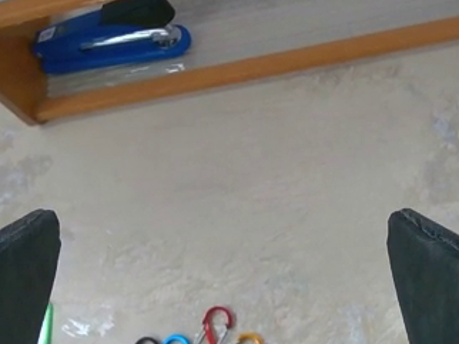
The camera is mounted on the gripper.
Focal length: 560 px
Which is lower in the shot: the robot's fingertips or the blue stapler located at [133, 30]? The robot's fingertips.
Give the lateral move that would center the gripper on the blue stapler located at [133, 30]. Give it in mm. Left 83 millimeters.
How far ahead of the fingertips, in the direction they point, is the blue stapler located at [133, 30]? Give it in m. Approximately 0.333 meters.
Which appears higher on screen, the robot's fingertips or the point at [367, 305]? The robot's fingertips.
